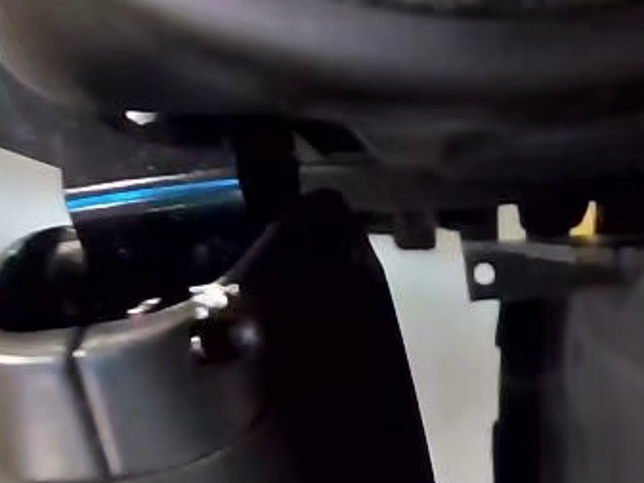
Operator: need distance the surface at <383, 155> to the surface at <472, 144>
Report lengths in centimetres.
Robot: Between the surface at <383, 155> and the surface at <472, 144>, the distance is 1.2 cm.
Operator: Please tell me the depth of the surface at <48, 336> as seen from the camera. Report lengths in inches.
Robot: From where the picture was taken, the surface at <48, 336> is about 2.0 in away.
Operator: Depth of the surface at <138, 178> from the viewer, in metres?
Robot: Looking through the camera, the surface at <138, 178> is about 0.067 m away.
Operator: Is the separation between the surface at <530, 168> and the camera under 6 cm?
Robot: No
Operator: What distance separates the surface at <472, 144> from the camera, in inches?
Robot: The distance from the camera to the surface at <472, 144> is 2.6 in.
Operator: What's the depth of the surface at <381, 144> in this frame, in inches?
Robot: The surface at <381, 144> sits 2.7 in from the camera.
